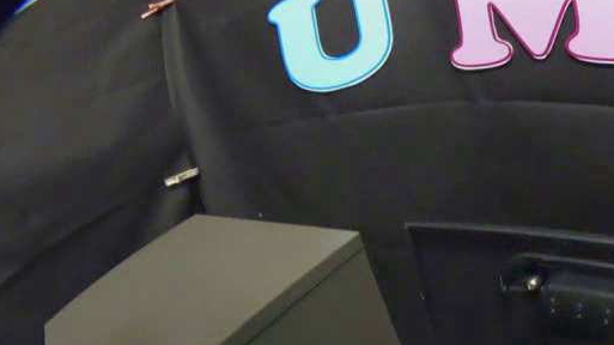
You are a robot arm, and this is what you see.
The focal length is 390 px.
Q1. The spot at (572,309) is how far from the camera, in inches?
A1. 7.5 inches

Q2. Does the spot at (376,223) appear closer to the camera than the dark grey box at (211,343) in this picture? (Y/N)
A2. N

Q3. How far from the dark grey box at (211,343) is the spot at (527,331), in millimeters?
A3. 247 millimeters

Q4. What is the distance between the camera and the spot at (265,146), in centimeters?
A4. 103.3 centimeters

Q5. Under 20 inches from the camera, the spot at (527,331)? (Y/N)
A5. Y

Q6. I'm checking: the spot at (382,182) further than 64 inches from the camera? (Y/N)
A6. N

